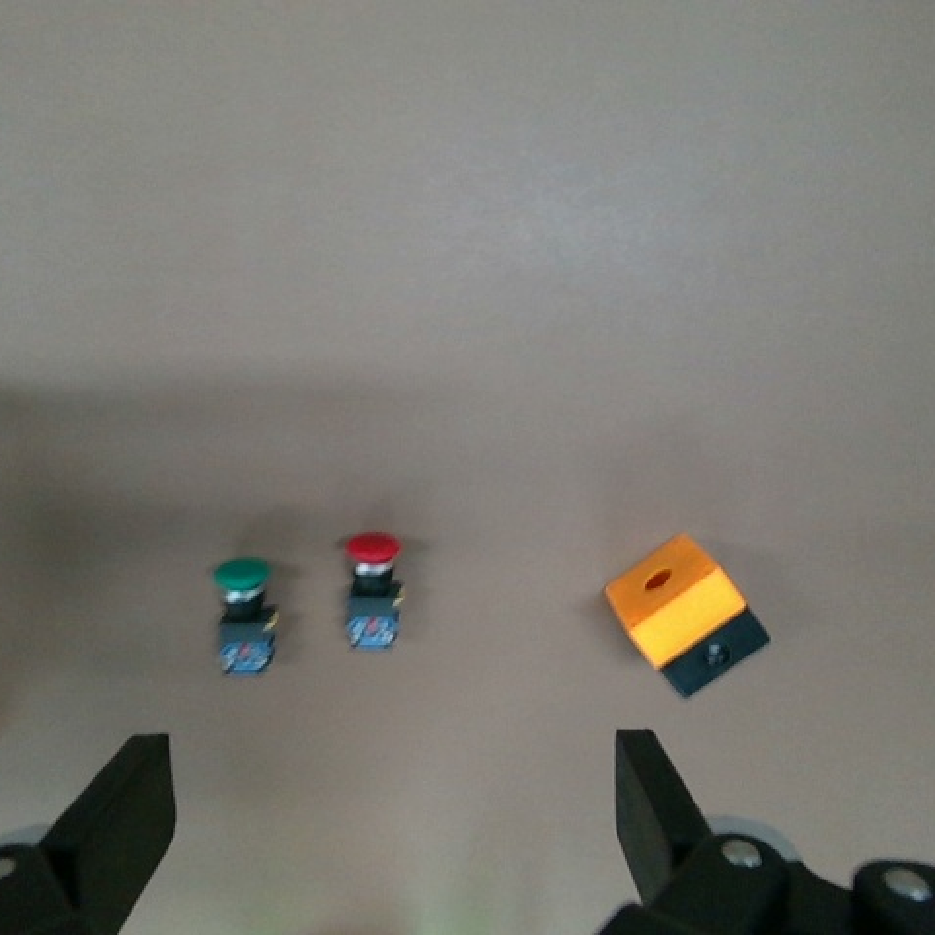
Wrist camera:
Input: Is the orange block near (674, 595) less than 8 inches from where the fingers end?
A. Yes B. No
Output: B
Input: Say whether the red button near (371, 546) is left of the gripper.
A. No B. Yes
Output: B
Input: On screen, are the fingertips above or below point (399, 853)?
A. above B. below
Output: A
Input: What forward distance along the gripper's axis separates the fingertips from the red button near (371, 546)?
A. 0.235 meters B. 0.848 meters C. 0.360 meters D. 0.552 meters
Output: C
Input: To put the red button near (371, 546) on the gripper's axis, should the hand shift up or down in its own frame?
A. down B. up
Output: A
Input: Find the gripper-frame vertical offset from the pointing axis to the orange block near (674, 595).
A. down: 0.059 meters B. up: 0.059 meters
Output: A
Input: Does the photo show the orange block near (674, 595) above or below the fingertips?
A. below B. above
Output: B
